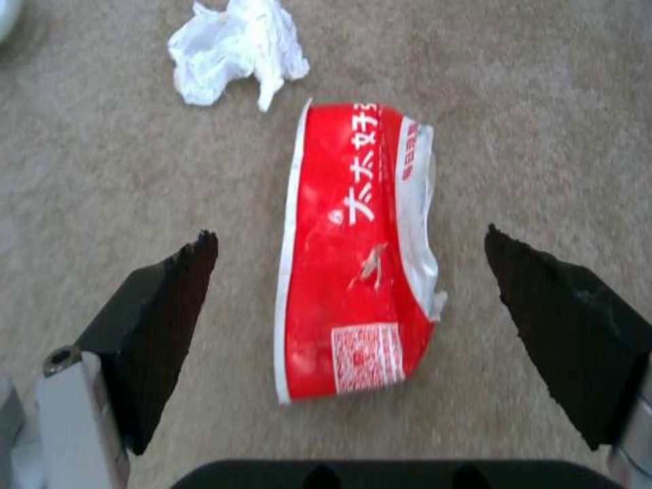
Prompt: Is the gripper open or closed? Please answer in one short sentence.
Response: The gripper is open.

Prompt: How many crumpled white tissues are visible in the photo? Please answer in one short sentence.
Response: There is one crumpled white tissue visible.

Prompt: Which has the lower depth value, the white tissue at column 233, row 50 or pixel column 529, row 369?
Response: That's pixel column 529, row 369.

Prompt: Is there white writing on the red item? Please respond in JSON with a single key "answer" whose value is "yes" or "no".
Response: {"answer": "yes"}

